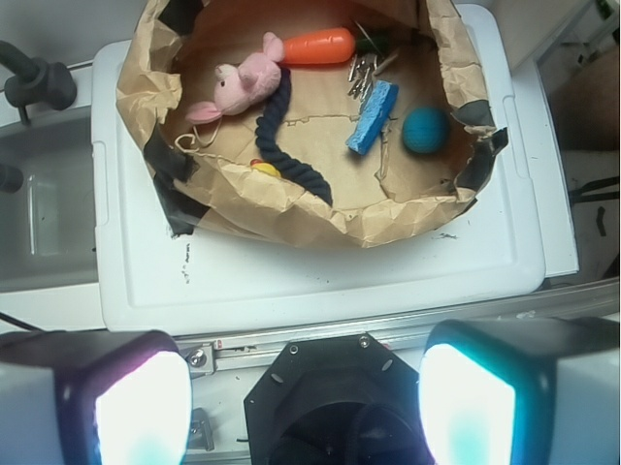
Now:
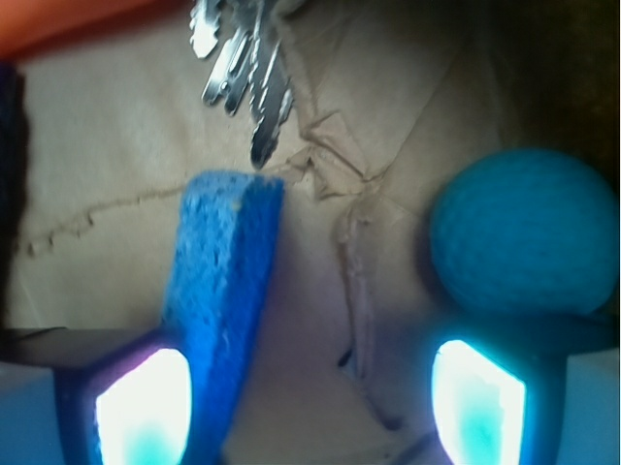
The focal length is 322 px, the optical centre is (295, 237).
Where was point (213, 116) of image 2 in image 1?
[349, 98]
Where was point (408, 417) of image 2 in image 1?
[395, 193]
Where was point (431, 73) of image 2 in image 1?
[413, 95]
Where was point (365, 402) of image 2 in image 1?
[381, 187]
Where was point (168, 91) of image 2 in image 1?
[338, 89]
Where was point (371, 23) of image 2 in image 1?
[398, 80]
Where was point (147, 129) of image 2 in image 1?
[330, 98]
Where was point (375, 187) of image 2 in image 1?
[393, 124]
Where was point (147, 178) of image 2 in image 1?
[327, 111]
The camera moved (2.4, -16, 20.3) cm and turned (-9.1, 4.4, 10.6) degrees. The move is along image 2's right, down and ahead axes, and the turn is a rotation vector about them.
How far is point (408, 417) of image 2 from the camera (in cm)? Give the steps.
In image 1: (395, 193)
Lens distortion: too large to triangulate
Depth ≈ 9.6 cm
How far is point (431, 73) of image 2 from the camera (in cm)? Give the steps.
In image 1: (413, 95)
Lens distortion: too large to triangulate
Depth ≈ 9.0 cm
